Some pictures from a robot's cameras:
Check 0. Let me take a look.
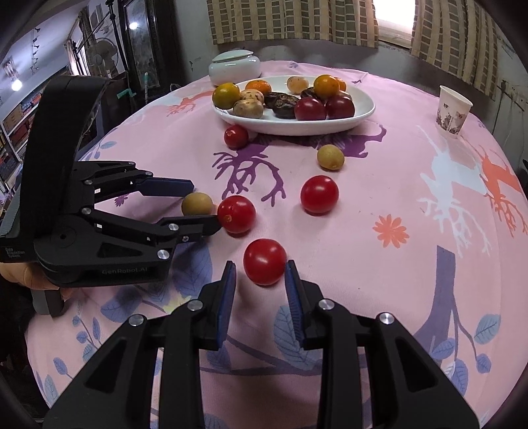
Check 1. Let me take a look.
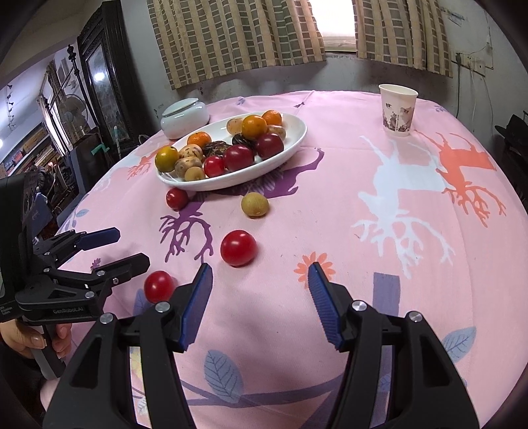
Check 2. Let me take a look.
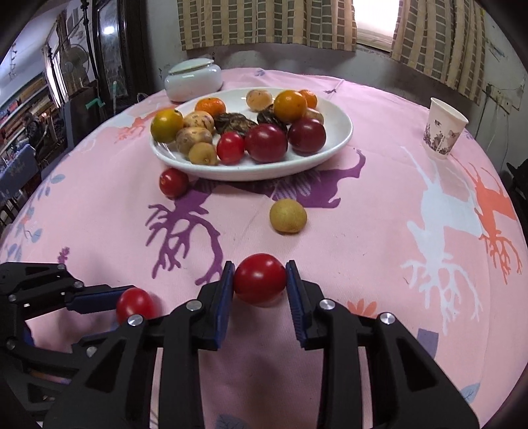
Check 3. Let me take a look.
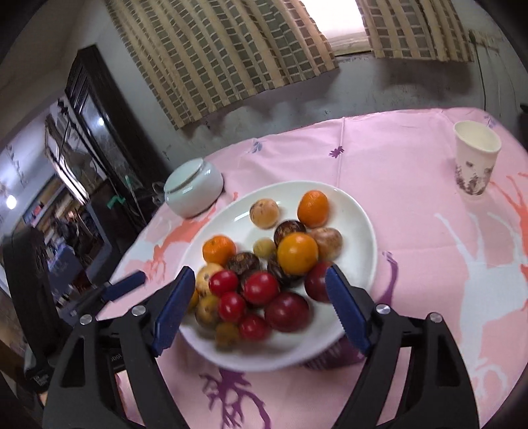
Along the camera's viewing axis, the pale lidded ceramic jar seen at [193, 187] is three hundred eighty-two millimetres out.
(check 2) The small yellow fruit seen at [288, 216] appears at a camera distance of one hundred forty-three millimetres.
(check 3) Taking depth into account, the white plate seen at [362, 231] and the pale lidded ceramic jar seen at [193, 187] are three hundred fourteen millimetres apart.
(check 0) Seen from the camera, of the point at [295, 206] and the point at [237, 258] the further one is the point at [295, 206].
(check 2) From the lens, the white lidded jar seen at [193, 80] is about three hundred thirty-nine millimetres away.
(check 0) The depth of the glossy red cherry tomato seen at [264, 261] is one hundred twenty-one millimetres.
